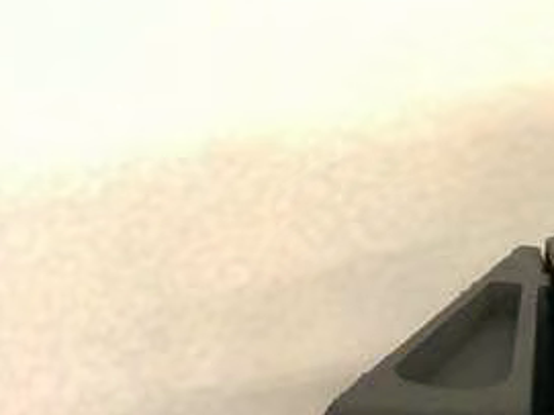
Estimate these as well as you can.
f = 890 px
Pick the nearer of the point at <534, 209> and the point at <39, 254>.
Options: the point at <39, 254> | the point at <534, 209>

the point at <534, 209>

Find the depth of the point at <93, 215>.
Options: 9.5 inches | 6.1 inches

9.5 inches

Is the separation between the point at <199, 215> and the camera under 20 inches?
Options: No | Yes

Yes

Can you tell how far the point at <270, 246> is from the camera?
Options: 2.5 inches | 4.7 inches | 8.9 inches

8.9 inches

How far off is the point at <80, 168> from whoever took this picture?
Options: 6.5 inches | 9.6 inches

9.6 inches

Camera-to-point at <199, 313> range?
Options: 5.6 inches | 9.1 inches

9.1 inches

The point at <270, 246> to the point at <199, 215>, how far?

0.8 inches.

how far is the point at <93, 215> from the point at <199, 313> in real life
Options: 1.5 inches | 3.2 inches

1.5 inches

